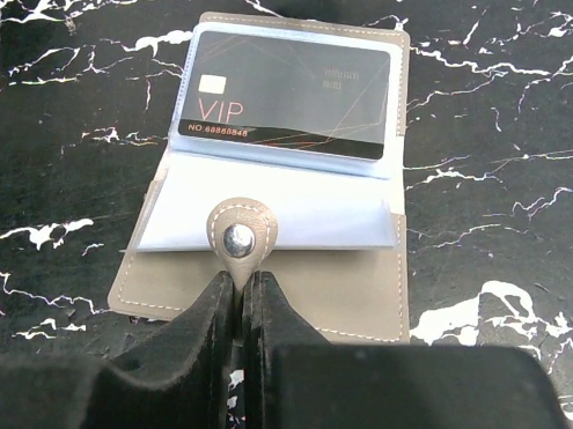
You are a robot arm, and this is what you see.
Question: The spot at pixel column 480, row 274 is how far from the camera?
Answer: Around 186 mm

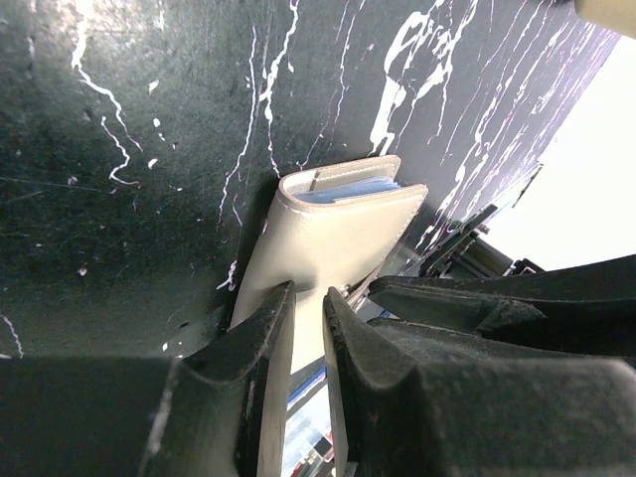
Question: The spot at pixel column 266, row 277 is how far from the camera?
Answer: Around 133 mm

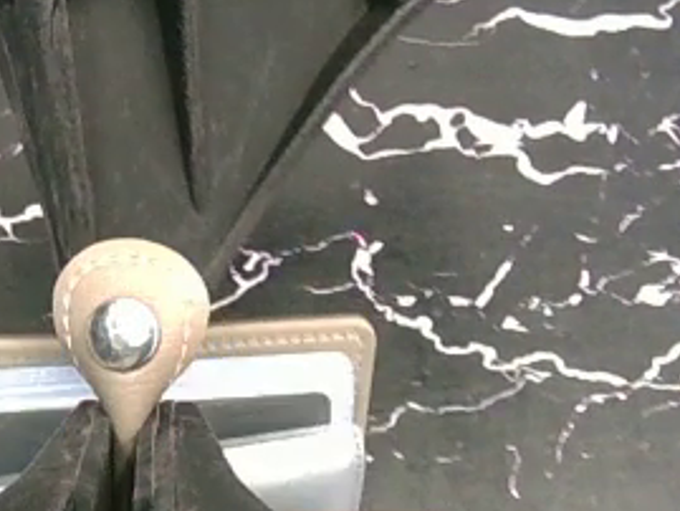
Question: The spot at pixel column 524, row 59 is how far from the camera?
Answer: Around 318 mm

